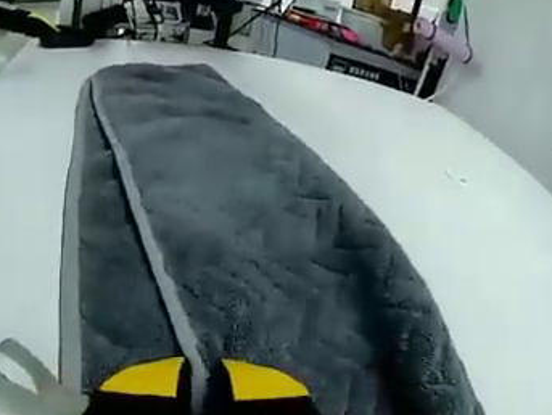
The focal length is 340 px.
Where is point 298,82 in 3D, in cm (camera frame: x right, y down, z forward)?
(4.7, -22.4, 58.7)

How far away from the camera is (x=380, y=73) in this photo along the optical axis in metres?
2.300

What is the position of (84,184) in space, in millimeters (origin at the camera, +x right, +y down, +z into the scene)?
(-117, -14, 184)

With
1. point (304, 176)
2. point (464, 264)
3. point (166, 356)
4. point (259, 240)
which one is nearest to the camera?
point (166, 356)

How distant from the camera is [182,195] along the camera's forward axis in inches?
7.61

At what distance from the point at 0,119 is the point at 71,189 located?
141 millimetres

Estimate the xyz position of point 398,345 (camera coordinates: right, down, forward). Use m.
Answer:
(0.062, 0.065, 0.148)

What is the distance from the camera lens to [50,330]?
0.114 m

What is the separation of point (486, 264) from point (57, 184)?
0.371m

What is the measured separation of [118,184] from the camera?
188mm

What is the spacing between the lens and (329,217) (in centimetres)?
20.7

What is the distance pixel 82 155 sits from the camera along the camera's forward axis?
0.681 feet

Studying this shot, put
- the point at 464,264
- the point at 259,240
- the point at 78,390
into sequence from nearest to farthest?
1. the point at 78,390
2. the point at 259,240
3. the point at 464,264

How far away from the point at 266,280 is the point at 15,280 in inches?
4.90

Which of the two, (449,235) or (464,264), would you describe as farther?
(449,235)

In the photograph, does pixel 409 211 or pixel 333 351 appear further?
pixel 409 211

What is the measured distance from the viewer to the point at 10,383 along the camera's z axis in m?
0.087

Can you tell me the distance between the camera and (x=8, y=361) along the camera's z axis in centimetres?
9.1

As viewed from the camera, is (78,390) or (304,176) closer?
(78,390)

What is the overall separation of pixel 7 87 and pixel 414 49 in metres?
2.859

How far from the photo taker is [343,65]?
2175 millimetres

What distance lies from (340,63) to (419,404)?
232.2 cm

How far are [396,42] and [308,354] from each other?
2.871 metres
